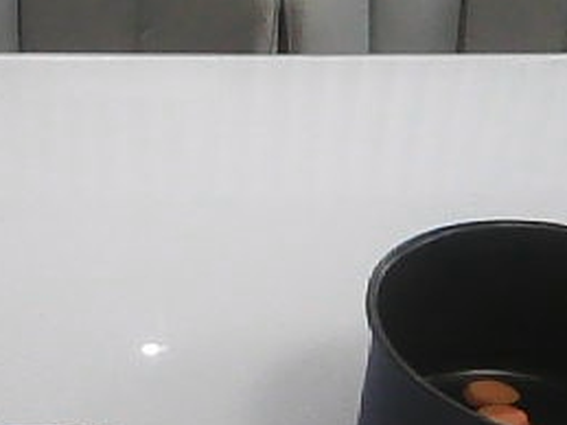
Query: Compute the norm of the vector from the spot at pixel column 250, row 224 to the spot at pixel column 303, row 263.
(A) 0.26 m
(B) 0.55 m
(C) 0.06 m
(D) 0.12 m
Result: C
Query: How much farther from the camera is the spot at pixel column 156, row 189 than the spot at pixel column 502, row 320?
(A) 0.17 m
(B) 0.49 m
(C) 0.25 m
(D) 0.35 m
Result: A
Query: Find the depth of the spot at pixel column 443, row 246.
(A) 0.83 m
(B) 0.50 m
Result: B
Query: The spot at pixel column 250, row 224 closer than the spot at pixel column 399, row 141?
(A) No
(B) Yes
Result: B
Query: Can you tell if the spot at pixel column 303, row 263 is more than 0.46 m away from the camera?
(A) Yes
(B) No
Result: A
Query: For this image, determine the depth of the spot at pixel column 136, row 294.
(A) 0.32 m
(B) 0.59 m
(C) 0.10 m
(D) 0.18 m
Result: B
